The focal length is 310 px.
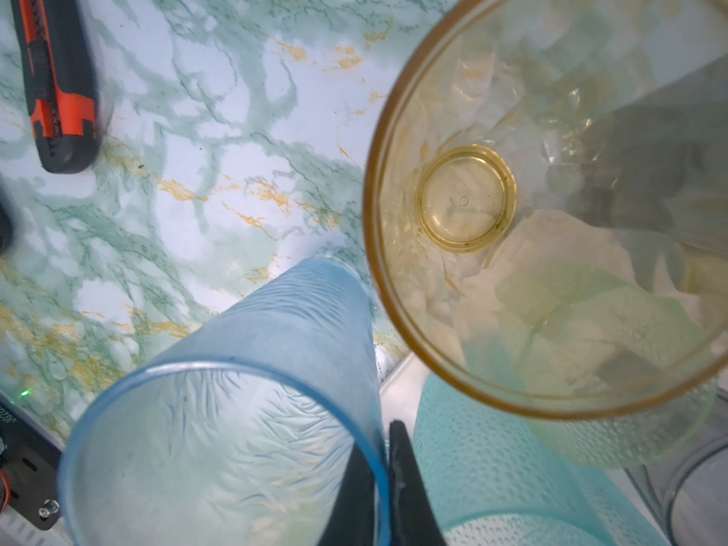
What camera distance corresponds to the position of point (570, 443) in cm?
12.6

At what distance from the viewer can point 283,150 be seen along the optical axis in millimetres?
200

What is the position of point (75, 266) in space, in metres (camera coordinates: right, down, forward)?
(-0.221, -0.005, 0.244)

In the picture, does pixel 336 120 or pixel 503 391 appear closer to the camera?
pixel 503 391

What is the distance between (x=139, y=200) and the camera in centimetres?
22.4

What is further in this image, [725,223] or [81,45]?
[81,45]

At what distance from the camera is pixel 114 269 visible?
23.9 cm

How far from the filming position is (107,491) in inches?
3.50

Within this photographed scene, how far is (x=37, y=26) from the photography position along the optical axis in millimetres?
196

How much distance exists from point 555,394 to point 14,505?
455 mm

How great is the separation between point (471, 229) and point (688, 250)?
0.12m

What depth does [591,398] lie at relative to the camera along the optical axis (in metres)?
0.07

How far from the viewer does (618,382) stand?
0.216ft

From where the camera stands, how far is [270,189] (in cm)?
20.7

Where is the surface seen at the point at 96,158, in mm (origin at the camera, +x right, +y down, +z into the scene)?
(-189, -77, 222)

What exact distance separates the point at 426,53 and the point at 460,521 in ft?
0.41

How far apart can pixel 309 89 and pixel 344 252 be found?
0.323 feet

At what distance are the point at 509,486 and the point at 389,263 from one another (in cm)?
9.2

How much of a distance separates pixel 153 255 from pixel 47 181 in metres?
0.09

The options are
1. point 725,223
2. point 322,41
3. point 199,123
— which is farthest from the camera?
point 199,123

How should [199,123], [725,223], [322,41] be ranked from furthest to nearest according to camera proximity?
[199,123], [322,41], [725,223]

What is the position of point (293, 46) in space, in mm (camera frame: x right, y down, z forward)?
(-43, -131, 186)
